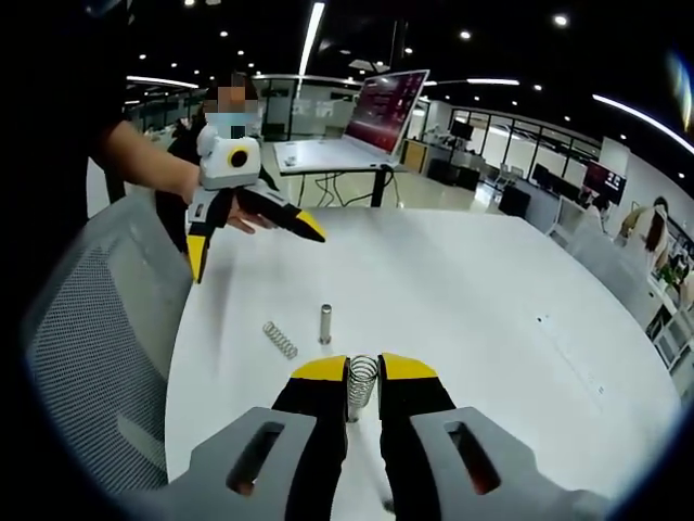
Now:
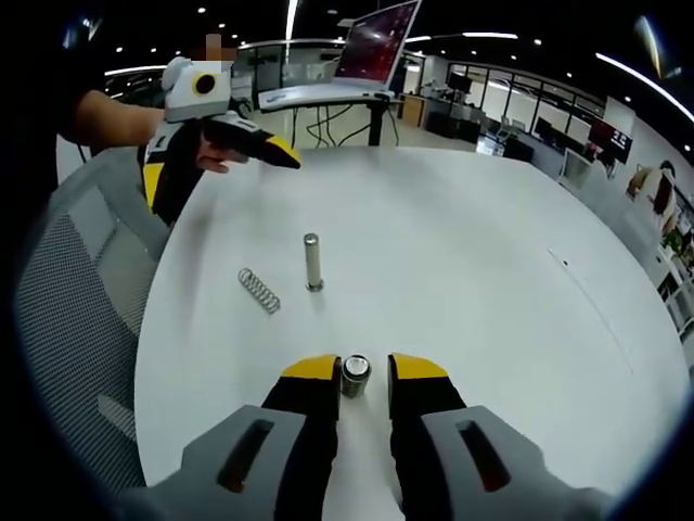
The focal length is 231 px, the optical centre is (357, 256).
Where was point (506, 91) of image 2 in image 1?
[506, 137]
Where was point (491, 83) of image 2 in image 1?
[492, 128]
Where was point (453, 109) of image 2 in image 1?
[454, 156]
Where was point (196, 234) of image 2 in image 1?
[220, 283]
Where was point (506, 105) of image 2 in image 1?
[506, 151]
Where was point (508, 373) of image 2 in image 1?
hidden
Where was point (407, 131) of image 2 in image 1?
[408, 178]
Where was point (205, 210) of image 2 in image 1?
[227, 260]
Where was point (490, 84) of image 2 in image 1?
[491, 130]
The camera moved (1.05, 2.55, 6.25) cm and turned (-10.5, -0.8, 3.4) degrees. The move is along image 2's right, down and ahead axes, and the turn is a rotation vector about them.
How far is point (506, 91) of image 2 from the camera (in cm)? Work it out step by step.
Match in image 1: (506, 137)
Lens distortion: too large to triangulate
Depth by eye ≈ 364.6 cm
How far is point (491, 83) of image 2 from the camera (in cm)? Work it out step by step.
Match in image 1: (492, 128)
Lens distortion: too large to triangulate
Depth by eye ≈ 380.9 cm
